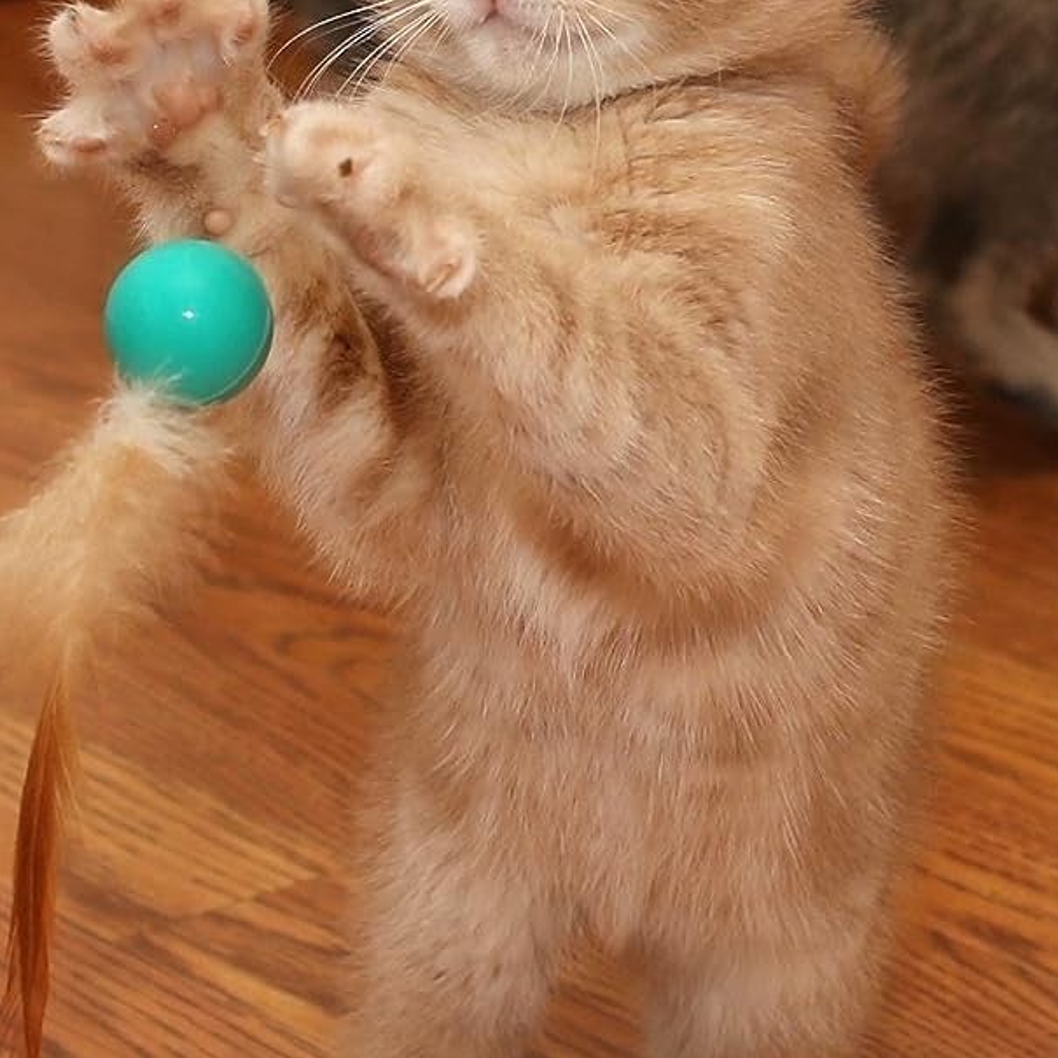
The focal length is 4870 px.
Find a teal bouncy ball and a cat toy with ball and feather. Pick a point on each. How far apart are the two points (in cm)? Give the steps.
Teal bouncy ball: pixel (189, 320), depth ~ 79.1 cm
Cat toy with ball and feather: pixel (27, 579), depth ~ 79.6 cm
Gap in the image plane ~ 5.0 cm
Depth gap = 79.6 - 79.1 = 0.5 cm
Distance = sqrt(gap in the image plane**2 + depth gap**2) = sqrt(5.0**2 + 0.5**2) = 5.0 cm
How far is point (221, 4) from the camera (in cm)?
81.5
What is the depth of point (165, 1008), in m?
0.953
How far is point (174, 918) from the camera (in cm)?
98.8
